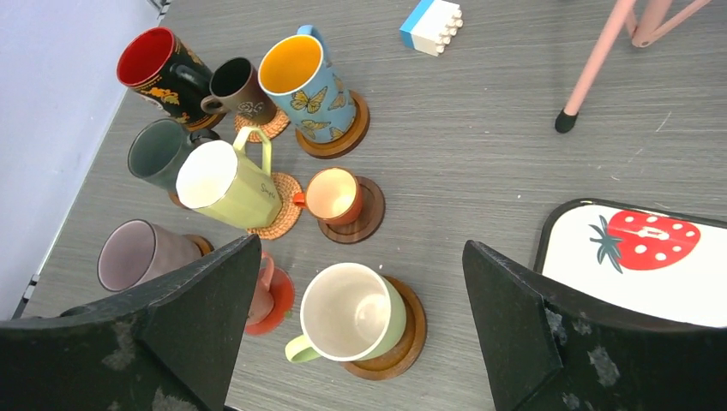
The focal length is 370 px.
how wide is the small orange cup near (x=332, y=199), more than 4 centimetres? Yes.
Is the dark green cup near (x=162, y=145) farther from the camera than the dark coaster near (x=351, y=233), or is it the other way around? The dark green cup.
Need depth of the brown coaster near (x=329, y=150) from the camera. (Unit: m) 0.501 metres.
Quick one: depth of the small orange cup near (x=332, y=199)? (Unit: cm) 41.3 centimetres.
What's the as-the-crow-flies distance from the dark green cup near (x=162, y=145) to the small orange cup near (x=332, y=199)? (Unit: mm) 291 millimetres.
